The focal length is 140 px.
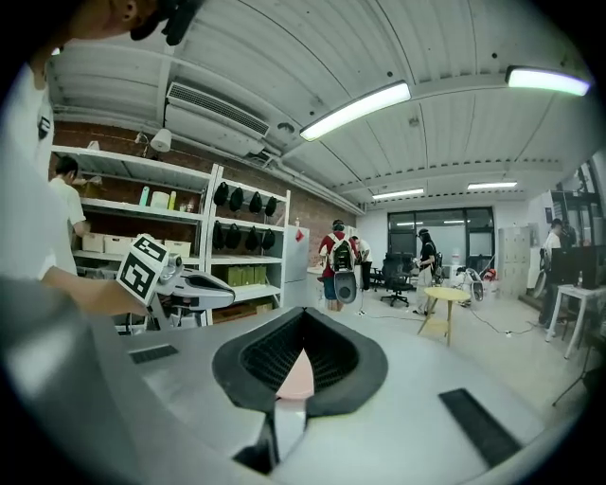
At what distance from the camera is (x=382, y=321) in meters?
2.035

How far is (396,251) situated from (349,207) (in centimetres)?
217.4

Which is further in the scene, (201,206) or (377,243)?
(377,243)

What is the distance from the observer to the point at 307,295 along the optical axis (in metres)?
2.525

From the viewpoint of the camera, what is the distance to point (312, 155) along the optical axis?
8.174 ft

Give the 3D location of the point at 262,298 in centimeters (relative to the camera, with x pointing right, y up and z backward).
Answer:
(-67.4, -100.6, -219.9)

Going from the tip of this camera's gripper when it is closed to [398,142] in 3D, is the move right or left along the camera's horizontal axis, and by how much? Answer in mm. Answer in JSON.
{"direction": "right", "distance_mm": 1504}

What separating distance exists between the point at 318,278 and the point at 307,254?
608 millimetres

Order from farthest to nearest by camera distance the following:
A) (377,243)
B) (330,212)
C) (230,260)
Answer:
(377,243)
(330,212)
(230,260)

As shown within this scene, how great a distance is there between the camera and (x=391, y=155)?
218.0 centimetres

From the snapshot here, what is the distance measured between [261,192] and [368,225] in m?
4.306

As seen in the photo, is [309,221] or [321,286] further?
[309,221]

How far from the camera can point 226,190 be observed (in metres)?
1.334

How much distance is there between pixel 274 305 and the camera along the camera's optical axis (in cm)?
208.0

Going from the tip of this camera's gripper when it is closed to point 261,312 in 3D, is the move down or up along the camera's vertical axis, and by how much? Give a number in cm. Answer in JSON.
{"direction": "down", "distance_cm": 102.5}

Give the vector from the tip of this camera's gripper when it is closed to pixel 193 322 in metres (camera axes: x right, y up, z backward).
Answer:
(-1.077, -0.785, -0.981)

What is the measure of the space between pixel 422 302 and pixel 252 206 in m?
3.325

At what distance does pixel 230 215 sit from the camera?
206.4cm

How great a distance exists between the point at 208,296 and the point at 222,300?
0.025 metres

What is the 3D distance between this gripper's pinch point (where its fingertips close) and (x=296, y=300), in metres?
2.314

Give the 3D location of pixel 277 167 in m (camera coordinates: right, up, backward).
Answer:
(-0.457, 1.227, -2.354)

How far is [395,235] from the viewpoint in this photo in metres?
4.392

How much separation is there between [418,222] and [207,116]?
18.373 feet

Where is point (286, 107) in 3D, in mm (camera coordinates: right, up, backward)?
(-221, 1632, -1442)

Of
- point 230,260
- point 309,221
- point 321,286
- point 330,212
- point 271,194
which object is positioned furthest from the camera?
point 330,212

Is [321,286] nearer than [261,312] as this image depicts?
No

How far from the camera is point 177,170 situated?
1.020m
